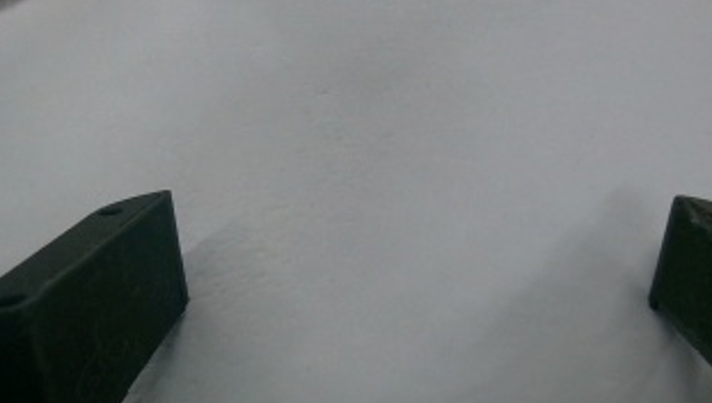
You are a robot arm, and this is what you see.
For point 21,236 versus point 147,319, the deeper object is point 21,236.
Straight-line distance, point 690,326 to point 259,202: 84 mm.
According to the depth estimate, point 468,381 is 90 mm from the camera.
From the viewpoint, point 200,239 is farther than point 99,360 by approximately 39 mm.
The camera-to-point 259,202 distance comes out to 109 mm.
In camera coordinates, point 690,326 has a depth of 75 mm.
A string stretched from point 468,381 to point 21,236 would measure 95 mm.
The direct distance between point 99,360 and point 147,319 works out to 12 mm.
